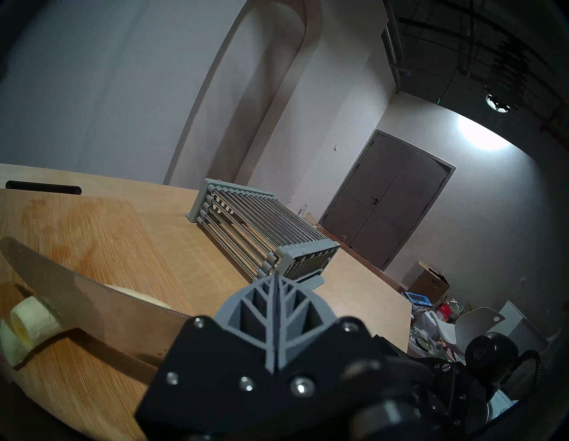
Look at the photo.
At what distance from the camera does the spot at pixel (410, 198) appear, in m? Leave out the unit.

3.64

Distance of the spot at pixel (270, 129) from the lens, in m? Leave out the unit.

1.95

Distance between the spot at pixel (439, 73) and the spot at pixel (75, 265) please
In m, please. Leave out the unit.

5.56

Are the camera and the spot at pixel (75, 265) separated by more than 0.4 m? Write 1 for yes and 0 for no.

0

Report the depth value at the spot at pixel (439, 73). In m, please. Leave out the unit.

3.52

